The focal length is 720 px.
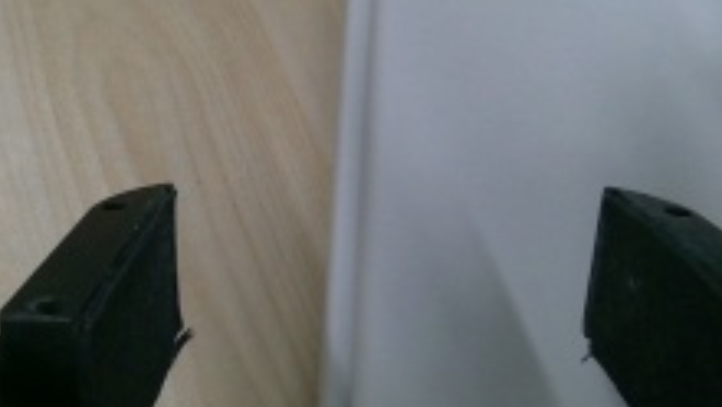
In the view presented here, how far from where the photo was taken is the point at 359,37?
14.9cm

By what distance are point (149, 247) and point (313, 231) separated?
2.85 inches

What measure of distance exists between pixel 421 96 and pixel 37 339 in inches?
3.52

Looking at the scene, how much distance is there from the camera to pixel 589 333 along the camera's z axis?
0.127 meters

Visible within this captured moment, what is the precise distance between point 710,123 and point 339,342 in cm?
8.3

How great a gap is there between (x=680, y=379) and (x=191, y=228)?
104mm

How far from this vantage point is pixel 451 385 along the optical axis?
12.4 cm

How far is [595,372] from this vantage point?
0.417 ft

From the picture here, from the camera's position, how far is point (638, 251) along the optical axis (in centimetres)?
9.0

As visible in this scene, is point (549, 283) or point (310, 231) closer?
point (549, 283)

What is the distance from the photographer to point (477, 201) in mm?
133

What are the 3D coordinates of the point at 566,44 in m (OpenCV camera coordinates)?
(0.040, -0.032, 0.143)

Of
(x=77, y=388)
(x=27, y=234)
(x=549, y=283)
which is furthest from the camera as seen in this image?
(x=27, y=234)

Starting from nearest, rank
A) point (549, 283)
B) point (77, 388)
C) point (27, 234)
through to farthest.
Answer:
point (77, 388) → point (549, 283) → point (27, 234)

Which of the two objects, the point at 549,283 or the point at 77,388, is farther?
the point at 549,283

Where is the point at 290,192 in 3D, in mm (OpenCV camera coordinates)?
(-16, -3, 159)

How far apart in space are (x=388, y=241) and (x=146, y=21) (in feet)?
0.275

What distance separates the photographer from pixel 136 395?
82 millimetres

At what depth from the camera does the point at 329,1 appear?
172 millimetres

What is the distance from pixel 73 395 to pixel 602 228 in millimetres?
69

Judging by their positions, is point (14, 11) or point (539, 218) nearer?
point (539, 218)

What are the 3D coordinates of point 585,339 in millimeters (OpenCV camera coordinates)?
(39, 24, 128)

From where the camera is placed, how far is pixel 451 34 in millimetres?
141
